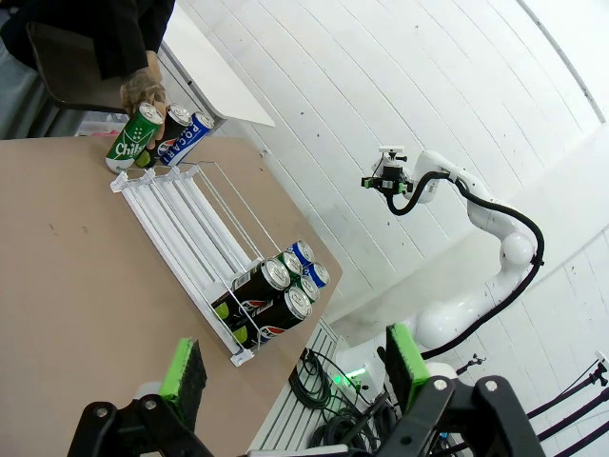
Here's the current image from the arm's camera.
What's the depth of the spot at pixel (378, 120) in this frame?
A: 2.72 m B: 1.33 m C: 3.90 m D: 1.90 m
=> D
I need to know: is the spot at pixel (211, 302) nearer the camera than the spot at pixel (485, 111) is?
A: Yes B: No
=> A
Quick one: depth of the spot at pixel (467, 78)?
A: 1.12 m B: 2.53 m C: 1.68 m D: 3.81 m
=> C
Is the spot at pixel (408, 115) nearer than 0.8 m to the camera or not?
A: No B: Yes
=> A
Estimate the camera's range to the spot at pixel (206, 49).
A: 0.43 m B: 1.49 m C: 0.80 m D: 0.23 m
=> B
